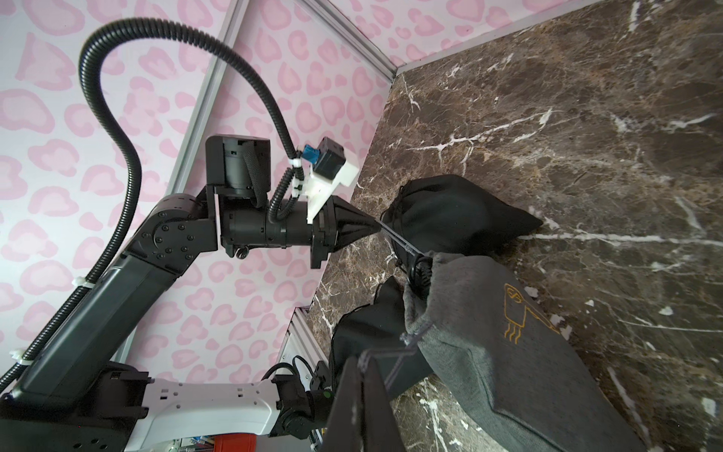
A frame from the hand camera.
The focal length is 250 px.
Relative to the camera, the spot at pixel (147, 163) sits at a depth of 0.54 metres.
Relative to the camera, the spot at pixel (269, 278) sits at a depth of 0.73 metres.
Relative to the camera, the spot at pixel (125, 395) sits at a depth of 0.33 metres.
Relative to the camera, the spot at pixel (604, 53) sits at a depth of 0.32 metres.
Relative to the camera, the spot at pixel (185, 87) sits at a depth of 0.54 metres.
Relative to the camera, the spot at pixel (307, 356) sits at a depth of 0.67 metres.
